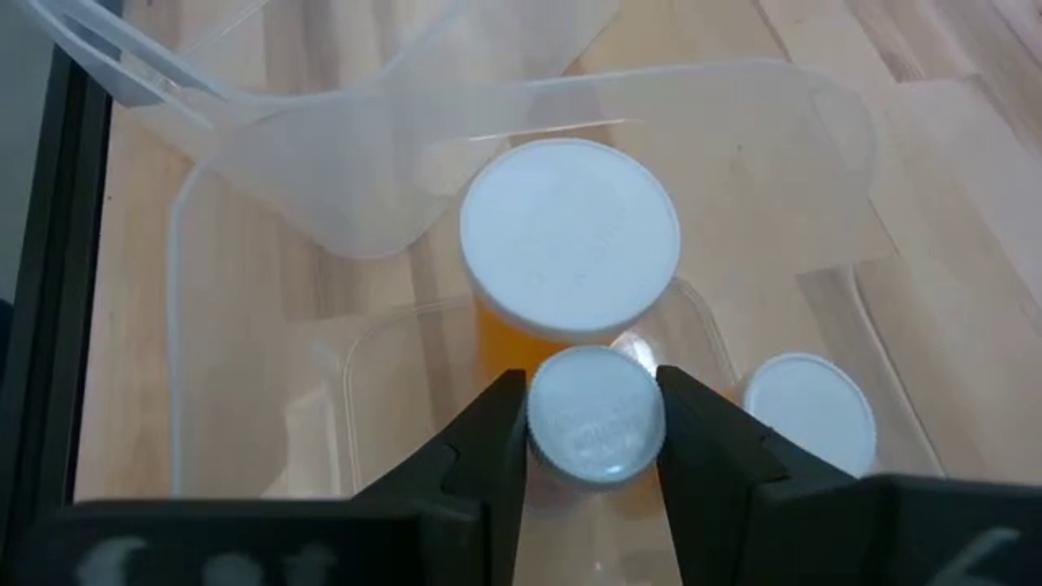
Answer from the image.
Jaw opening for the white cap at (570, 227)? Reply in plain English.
Just about 43 mm.
